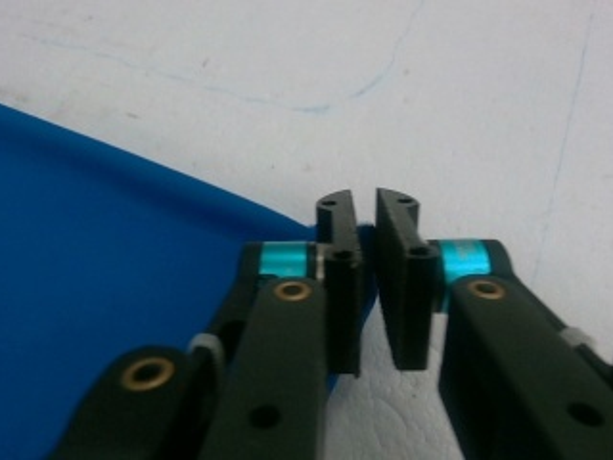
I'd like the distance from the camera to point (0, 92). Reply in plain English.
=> The estimated depth of point (0, 92) from the camera is 187 millimetres.
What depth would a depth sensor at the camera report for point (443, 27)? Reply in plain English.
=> The distance between the camera and point (443, 27) comes out to 181 millimetres.
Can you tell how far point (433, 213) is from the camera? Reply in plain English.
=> The distance between the lens and point (433, 213) is 134 millimetres.
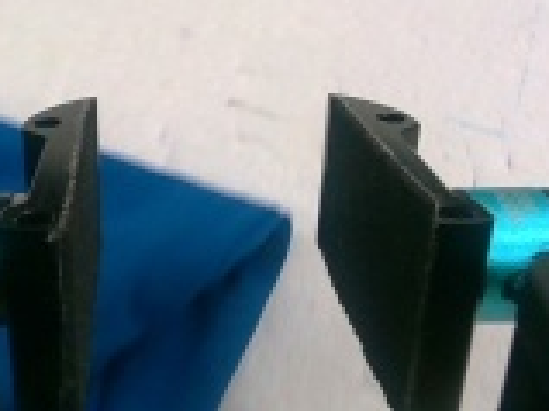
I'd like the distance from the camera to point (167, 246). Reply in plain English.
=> The estimated depth of point (167, 246) from the camera is 158 millimetres.
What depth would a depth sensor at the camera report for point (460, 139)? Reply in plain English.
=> The distance between the camera and point (460, 139) comes out to 184 millimetres.
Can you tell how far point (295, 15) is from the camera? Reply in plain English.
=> The distance between the lens and point (295, 15) is 203 millimetres.
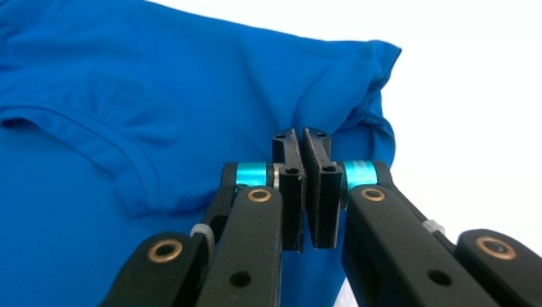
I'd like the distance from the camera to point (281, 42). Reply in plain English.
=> The estimated depth of point (281, 42) from the camera is 181 millimetres.
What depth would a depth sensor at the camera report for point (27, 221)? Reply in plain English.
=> The distance between the camera and point (27, 221) comes out to 139 millimetres.
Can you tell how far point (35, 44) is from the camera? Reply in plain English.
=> The distance between the lens and point (35, 44) is 202 millimetres.
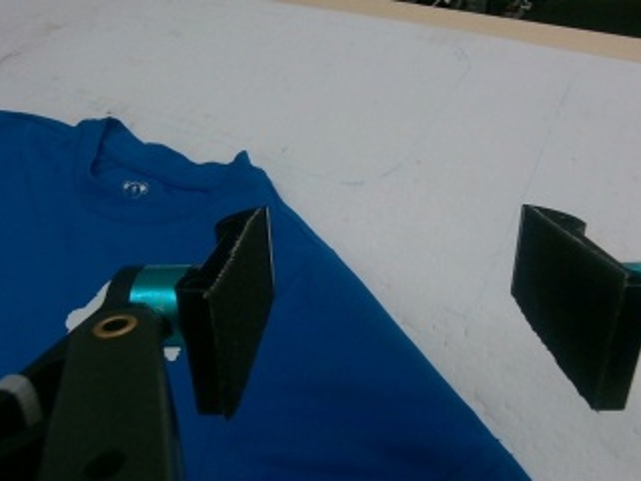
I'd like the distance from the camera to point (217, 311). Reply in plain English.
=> The estimated depth of point (217, 311) from the camera is 75 millimetres.
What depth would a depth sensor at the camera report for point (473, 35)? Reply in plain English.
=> The distance between the camera and point (473, 35) comes out to 349 millimetres.
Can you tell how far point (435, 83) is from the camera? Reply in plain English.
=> The distance between the lens and point (435, 83) is 311 millimetres.
